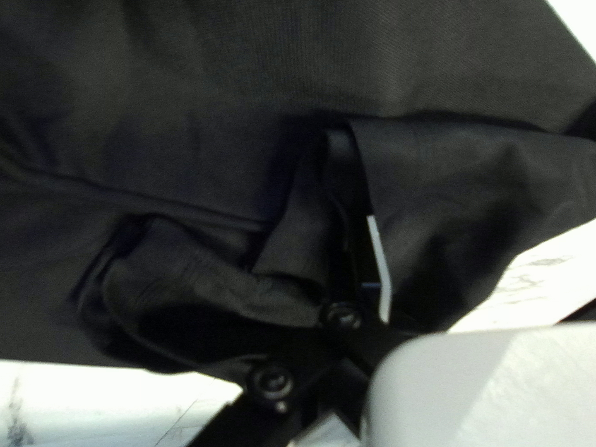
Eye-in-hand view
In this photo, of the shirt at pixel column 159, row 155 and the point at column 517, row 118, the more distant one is the point at column 517, row 118.
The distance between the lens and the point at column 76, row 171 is 12.8 centimetres.
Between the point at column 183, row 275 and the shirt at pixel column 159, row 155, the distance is 4.8 centimetres.
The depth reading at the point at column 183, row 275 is 16.5 centimetres.
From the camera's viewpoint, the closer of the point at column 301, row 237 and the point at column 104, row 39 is the point at column 104, row 39.
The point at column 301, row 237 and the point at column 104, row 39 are 8.6 centimetres apart.
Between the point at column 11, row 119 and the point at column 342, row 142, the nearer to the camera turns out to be the point at column 11, row 119.
